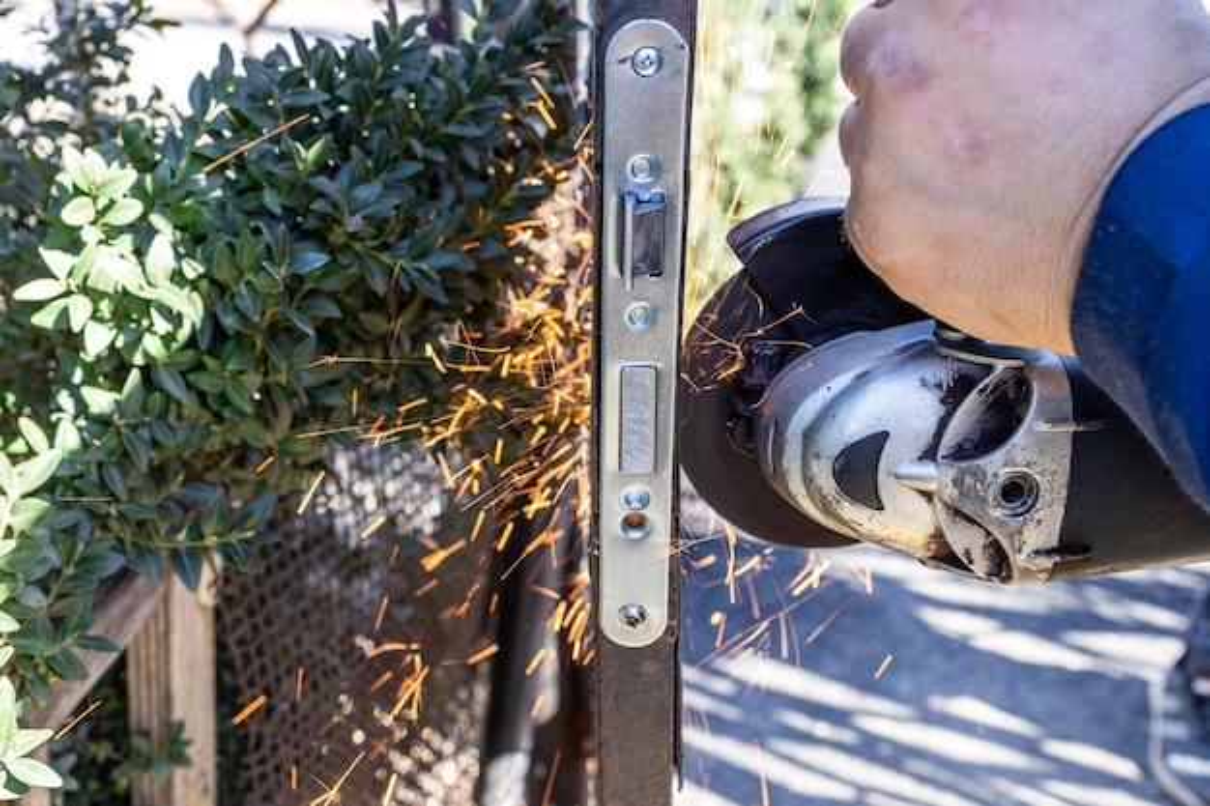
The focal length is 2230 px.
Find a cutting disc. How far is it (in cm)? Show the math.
Position in the image: (783, 323)
Opposite edges: (721, 517), (818, 203)
Size in pixels = sqrt((818 - 721)^2 + (517 - 203)^2) = 329 px
True size ≈ 12.0 cm
Depth = focal length * true size / size in pixels = 2230 * 12.0 / 329 = 81.3 cm
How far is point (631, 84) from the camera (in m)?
0.700
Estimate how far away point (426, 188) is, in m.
0.945
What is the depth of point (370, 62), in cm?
92.5
